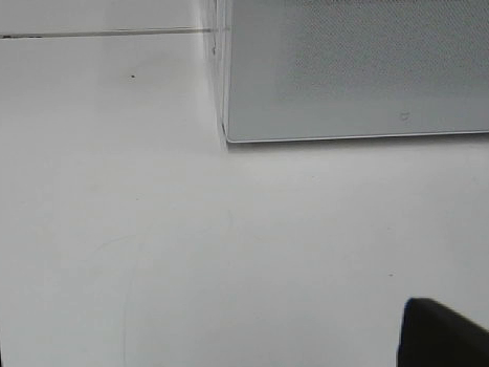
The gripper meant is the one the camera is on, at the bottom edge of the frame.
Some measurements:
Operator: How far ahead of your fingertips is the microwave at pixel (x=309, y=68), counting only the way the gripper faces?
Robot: 40.4 centimetres
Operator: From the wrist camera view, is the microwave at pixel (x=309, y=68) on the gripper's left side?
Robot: nope
